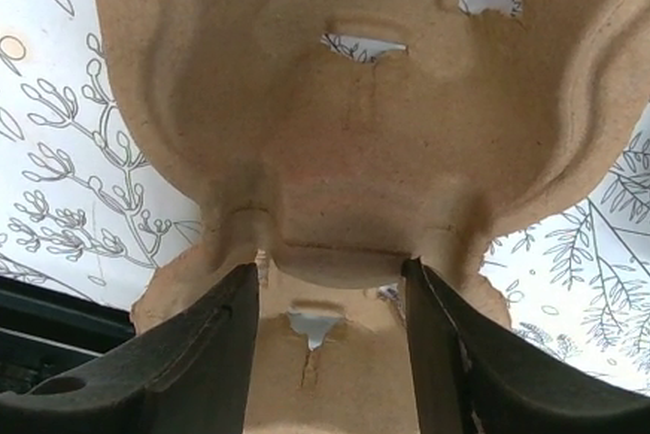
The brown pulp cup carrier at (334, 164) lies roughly 1.2 in from the fingertips.
